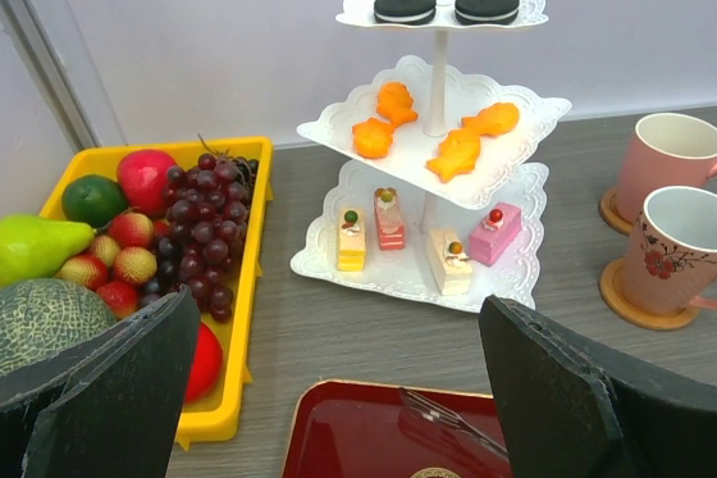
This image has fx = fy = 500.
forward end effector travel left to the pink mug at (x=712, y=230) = 206 mm
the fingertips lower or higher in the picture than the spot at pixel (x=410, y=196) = lower
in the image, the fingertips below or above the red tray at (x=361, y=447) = above
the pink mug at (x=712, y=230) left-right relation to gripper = right
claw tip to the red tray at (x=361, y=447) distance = 293 mm
